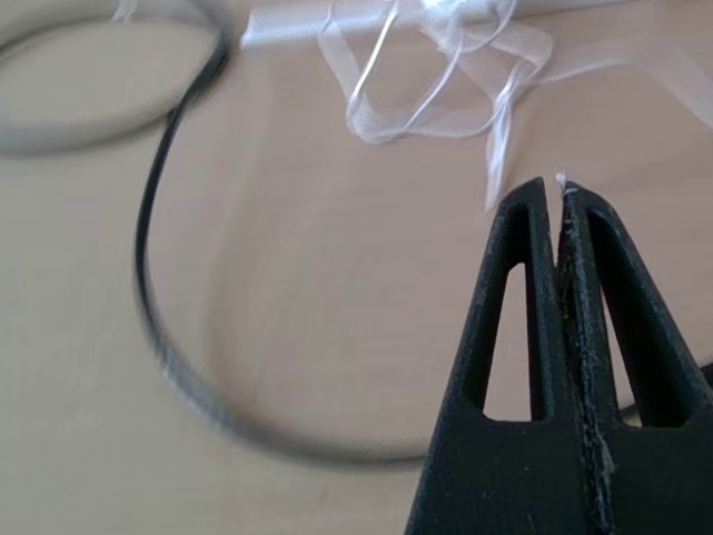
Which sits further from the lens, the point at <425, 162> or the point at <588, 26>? The point at <588, 26>
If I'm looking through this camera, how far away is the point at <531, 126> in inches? 16.8 in
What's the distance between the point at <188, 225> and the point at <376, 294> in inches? 4.4 in
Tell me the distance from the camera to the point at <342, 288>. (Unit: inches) 14.1 in
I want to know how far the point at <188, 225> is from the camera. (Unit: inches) 15.7 in
